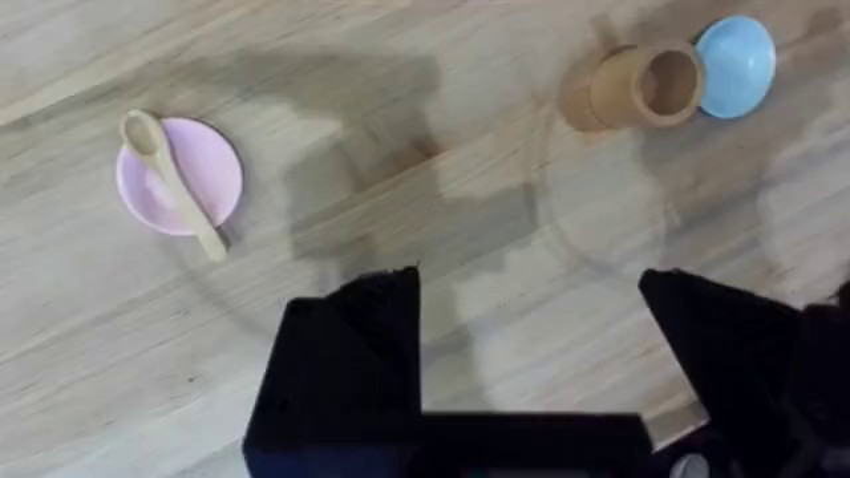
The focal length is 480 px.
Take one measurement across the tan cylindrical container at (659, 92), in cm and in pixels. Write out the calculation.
True span ≈ 5.2 cm
Edge pixels: (646, 47), (646, 125)
Span in the image = 125 − 47 = 78 px
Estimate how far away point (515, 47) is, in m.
0.36
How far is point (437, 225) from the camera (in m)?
0.38
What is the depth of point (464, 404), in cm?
42.1
